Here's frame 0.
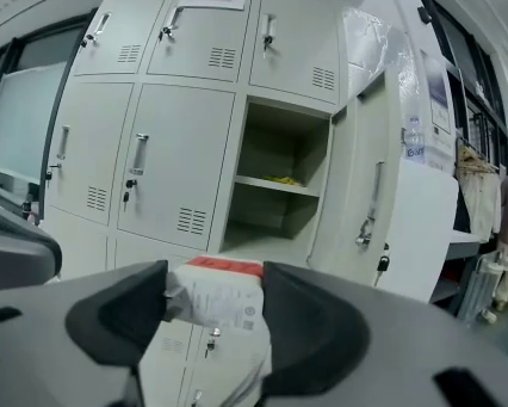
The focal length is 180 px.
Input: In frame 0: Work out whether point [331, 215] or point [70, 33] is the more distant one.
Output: Point [70, 33].
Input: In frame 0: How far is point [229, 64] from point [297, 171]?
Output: Roughly 54.6 cm.
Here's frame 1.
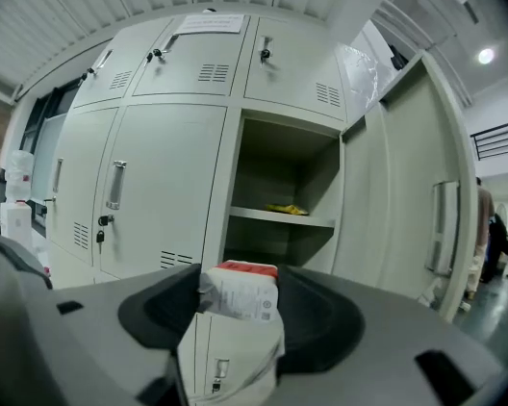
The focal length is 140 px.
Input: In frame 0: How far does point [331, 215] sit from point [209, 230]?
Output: Roughly 30.3 cm.
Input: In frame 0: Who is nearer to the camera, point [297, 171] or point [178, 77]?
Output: Point [178, 77].
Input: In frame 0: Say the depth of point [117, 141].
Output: Roughly 38.1 cm.
